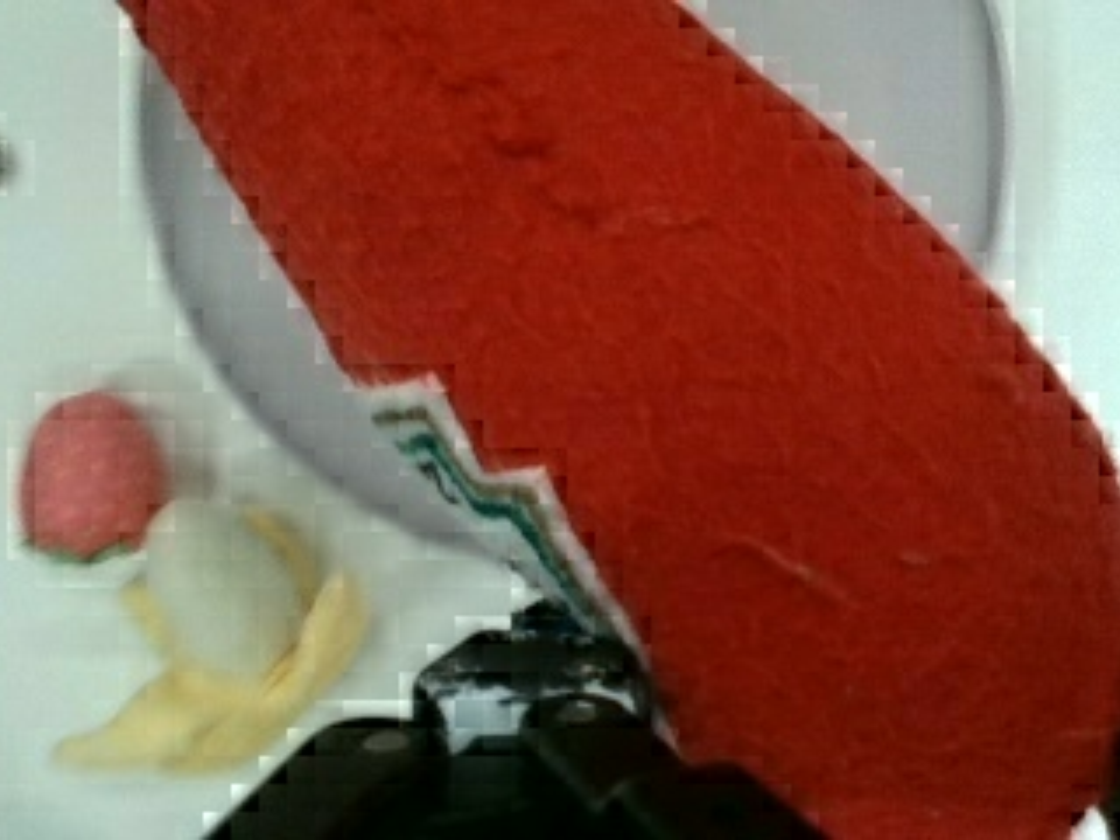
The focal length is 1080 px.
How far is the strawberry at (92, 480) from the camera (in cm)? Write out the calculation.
Physical span ~ 4.5 cm
Edges: (92, 393), (92, 558)
Apparent span = 558 - 393 = 165 px
Distance from the camera = focal length * physical span / apparent span = 1080 * 4.5 / 165 = 29.5 cm
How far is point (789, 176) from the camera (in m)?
0.111
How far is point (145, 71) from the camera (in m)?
0.324
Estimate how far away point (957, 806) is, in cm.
12.0
